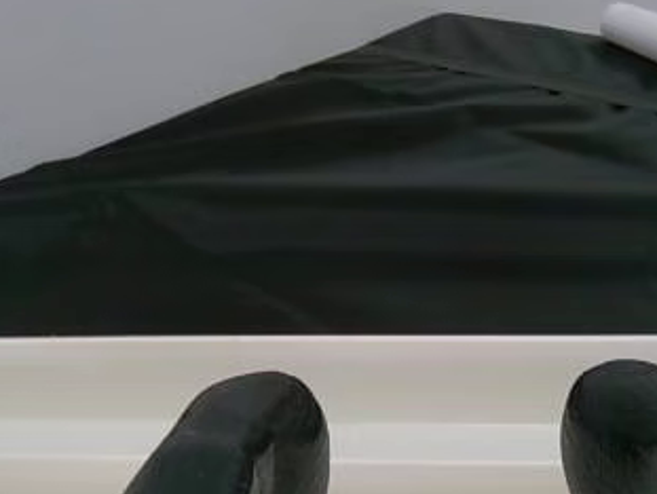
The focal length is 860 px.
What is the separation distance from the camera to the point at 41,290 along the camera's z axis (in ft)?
1.31

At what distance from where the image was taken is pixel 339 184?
469 millimetres

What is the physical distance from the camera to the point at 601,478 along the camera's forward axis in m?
0.09

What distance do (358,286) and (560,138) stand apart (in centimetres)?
19.1

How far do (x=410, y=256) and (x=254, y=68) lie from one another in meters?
0.30

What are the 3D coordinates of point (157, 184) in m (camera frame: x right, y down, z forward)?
(-0.095, -0.034, 0.495)

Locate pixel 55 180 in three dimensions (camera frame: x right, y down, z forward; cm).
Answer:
(-15.7, -3.8, 51.4)

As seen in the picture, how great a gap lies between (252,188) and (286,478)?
396 millimetres

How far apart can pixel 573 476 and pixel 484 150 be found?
40.3 cm

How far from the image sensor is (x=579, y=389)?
93 mm

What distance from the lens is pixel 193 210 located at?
1.506 feet

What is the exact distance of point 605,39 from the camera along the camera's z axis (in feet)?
2.17

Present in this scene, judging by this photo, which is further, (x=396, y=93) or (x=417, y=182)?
(x=396, y=93)

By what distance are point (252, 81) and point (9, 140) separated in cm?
18.8

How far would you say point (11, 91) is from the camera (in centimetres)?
51.1

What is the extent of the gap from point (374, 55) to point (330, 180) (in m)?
0.24

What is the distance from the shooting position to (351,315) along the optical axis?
1.149 feet

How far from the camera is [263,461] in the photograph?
7.6 cm

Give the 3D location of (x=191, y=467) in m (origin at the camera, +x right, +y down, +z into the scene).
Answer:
(-0.011, 0.018, 0.071)
